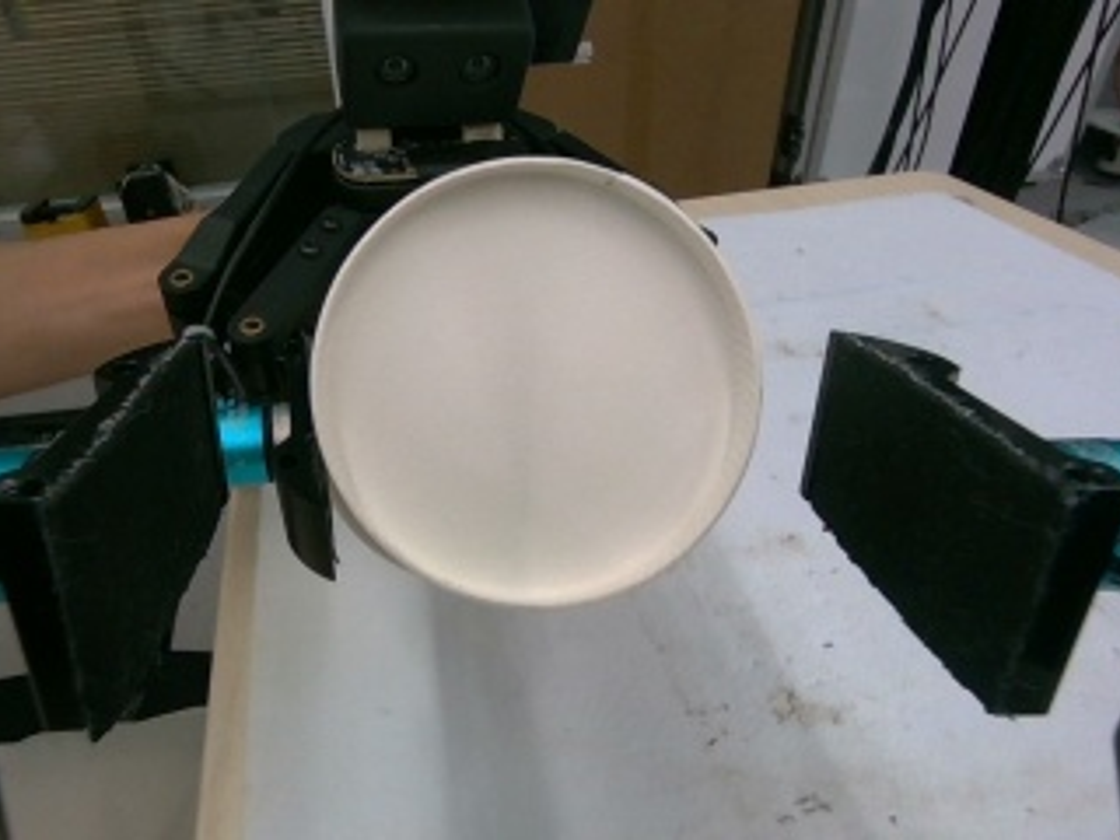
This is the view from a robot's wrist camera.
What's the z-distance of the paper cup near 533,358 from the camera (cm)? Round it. 10
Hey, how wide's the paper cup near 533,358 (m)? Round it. 0.06
